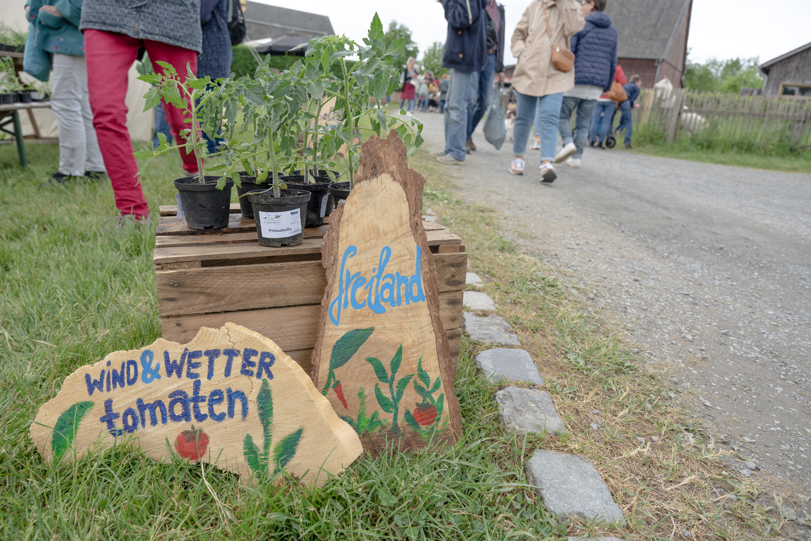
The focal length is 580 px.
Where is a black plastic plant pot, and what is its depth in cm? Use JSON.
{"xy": [280, 216], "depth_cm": 93.7}
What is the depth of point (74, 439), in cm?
87.5
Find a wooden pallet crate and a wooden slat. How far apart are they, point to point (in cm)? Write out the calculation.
Wooden pallet crate: pixel (268, 281), depth ≈ 94.0 cm
Wooden slat: pixel (287, 323), depth ≈ 98.2 cm
Offset in the image plane ≈ 7.5 cm
Depth offset = 98.2 − 94.0 = 4.2 cm
Distance = √(offset in the image plane² + depth offset²) = √(7.5² + 4.2²) = 8.6 cm
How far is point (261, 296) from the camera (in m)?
0.945
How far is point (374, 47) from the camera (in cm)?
93.0
